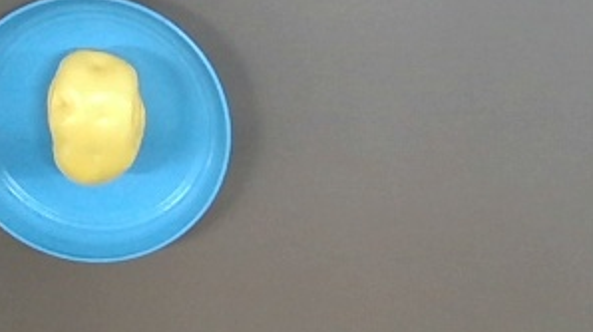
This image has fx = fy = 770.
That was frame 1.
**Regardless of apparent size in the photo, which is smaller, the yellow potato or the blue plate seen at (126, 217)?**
The yellow potato.

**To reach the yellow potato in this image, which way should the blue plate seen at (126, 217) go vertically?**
Up.

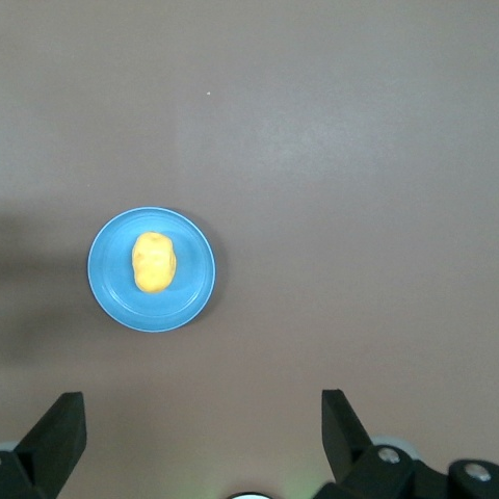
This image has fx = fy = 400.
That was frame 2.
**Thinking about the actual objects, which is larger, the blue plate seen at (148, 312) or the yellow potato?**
The blue plate.

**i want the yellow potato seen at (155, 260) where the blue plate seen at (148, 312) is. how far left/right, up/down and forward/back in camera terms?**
Left 2.3 centimeters; down 8.5 centimeters; forward 6.0 centimeters.

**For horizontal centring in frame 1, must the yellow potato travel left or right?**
Right.

